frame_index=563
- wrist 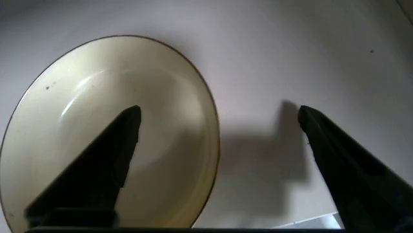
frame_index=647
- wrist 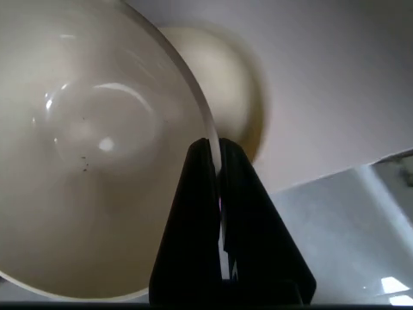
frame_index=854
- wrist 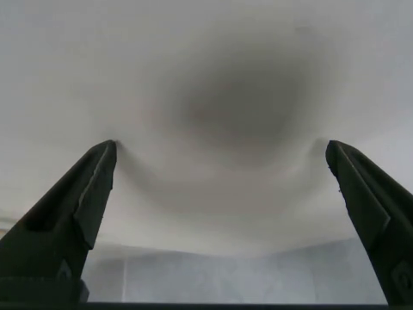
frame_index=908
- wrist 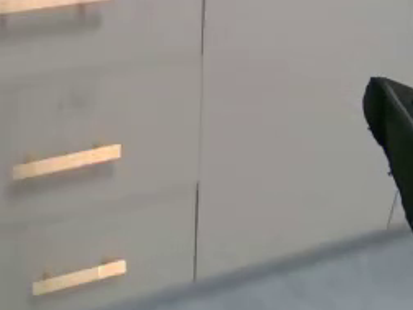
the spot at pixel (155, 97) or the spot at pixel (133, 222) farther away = spot at pixel (133, 222)
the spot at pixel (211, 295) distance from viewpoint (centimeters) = 111.1
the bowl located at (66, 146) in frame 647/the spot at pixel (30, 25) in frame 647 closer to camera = spot at pixel (30, 25) in frame 647
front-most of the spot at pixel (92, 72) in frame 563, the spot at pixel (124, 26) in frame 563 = spot at pixel (92, 72) in frame 563
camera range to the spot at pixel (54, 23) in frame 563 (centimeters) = 25.6
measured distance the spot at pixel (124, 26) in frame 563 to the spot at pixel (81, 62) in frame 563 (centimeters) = 7.5
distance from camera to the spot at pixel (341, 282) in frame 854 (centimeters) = 62.5
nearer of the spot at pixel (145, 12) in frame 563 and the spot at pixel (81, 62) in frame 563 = spot at pixel (81, 62) in frame 563
